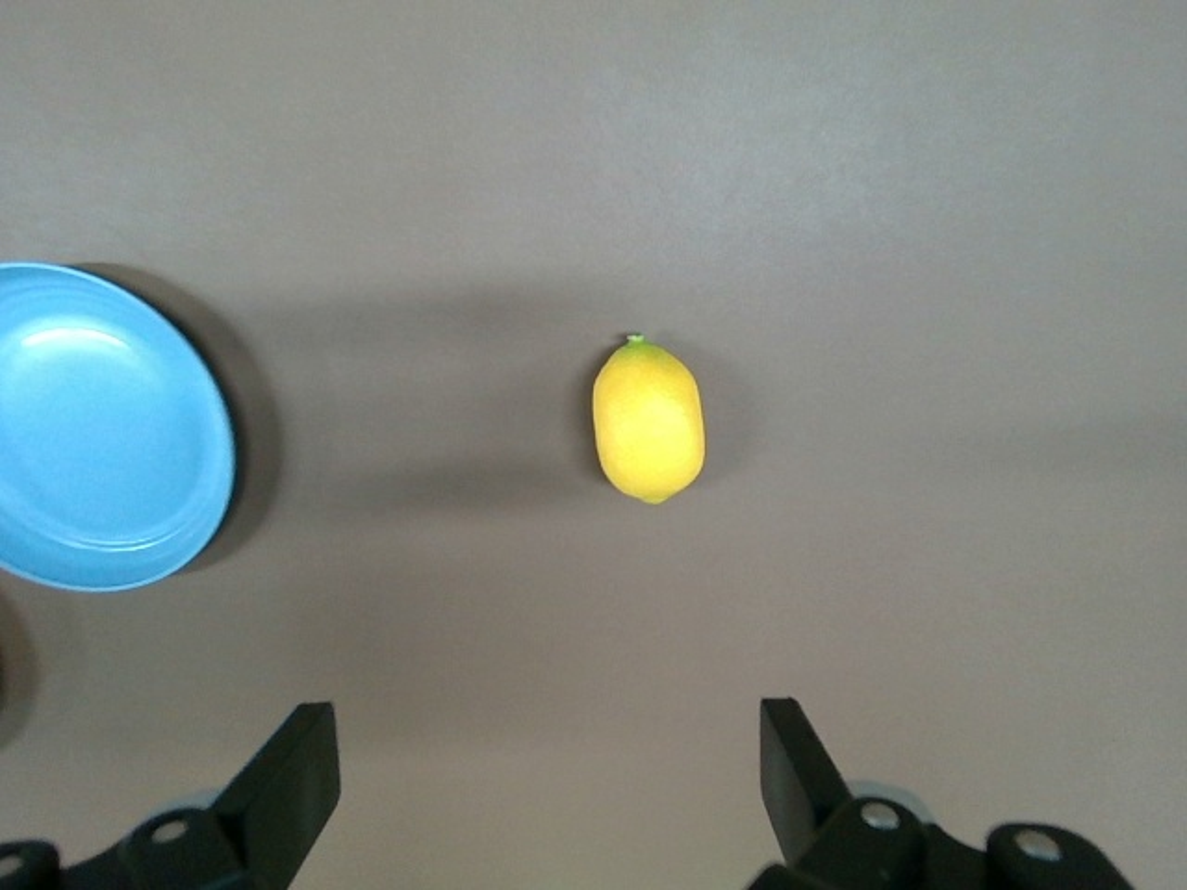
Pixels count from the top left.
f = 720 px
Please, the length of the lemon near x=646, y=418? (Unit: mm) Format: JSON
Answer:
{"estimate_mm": 94}
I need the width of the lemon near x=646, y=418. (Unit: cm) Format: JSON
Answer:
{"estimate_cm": 6.0}
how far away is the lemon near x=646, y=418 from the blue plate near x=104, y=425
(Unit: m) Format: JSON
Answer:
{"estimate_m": 0.323}
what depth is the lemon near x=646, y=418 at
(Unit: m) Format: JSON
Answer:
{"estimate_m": 0.365}
